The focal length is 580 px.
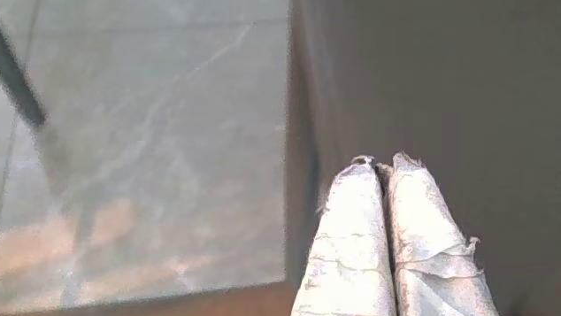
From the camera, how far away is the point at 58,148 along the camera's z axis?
102.8 centimetres

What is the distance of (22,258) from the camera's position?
34.86 inches

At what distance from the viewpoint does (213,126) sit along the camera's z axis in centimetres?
105.9

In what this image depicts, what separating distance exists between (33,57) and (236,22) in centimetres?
40.6

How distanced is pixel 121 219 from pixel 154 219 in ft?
0.169

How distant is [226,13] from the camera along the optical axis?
127.2 centimetres

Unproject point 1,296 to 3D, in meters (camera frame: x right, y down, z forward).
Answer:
(-0.401, 0.202, 0.845)

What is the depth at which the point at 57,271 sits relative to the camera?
2.859 ft

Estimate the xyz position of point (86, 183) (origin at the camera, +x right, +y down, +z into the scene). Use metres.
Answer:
(-0.318, 0.044, 0.976)

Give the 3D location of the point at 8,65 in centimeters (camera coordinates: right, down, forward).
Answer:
(-42.1, -14.1, 94.6)

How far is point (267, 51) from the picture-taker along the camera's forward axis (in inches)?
46.94

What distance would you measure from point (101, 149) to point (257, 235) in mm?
327

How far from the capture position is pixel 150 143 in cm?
103.3

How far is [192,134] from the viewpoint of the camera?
1.046 m

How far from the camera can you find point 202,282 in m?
0.855
